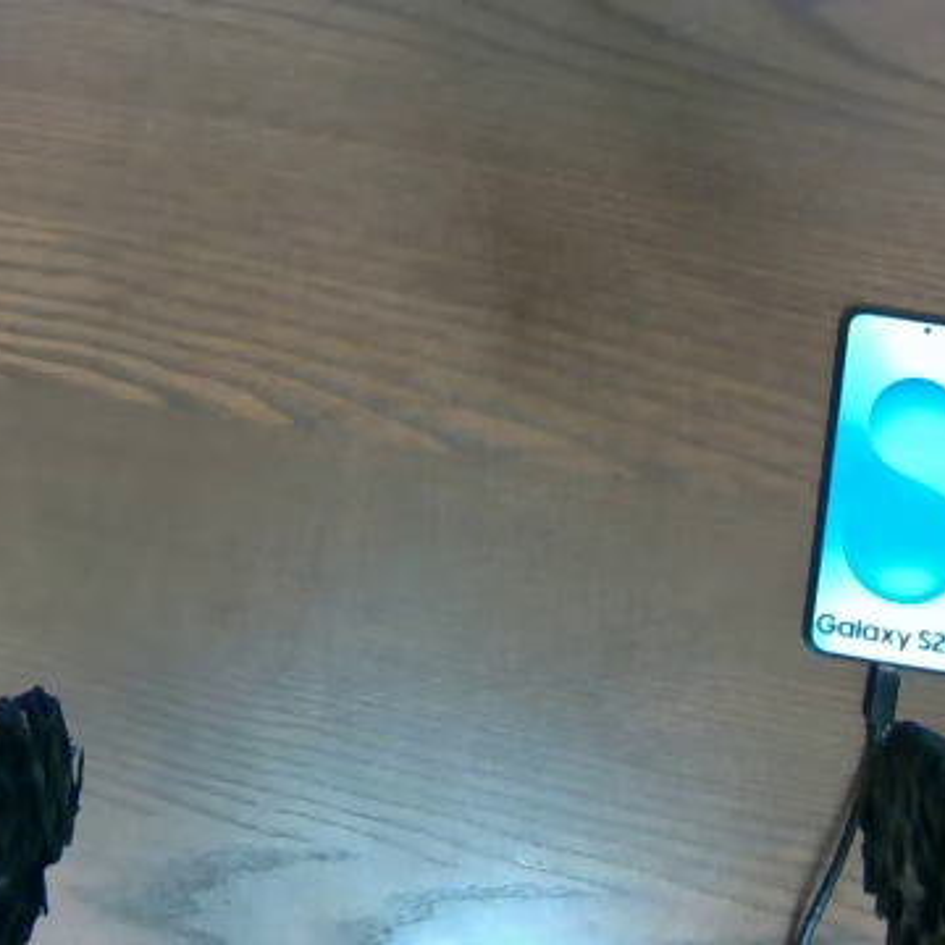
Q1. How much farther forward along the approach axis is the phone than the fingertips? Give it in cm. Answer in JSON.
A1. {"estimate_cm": 27.9}

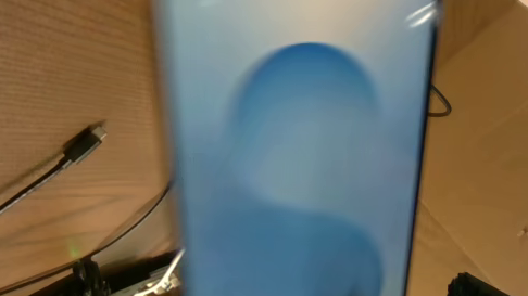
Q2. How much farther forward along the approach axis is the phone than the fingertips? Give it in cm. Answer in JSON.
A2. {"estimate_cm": 2.0}

